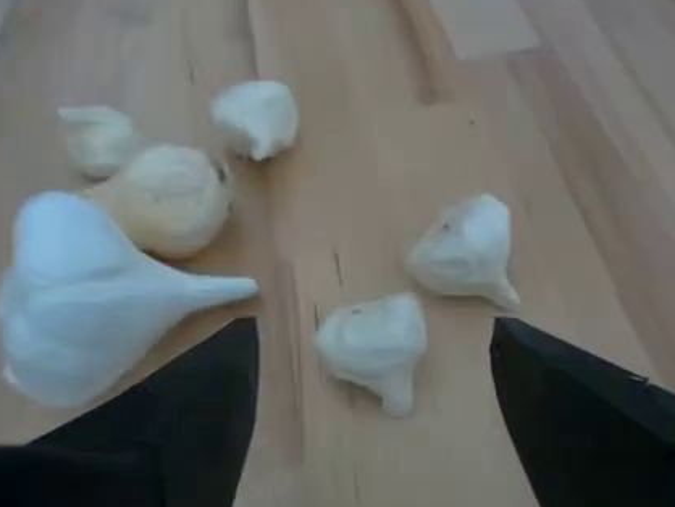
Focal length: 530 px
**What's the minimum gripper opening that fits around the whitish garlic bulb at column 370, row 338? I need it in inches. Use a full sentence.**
From the image, the width of the whitish garlic bulb at column 370, row 338 is estimated at 1.1 inches.

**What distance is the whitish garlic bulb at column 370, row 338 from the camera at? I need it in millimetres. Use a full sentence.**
In this image, the depth of the whitish garlic bulb at column 370, row 338 is roughly 152 millimetres.

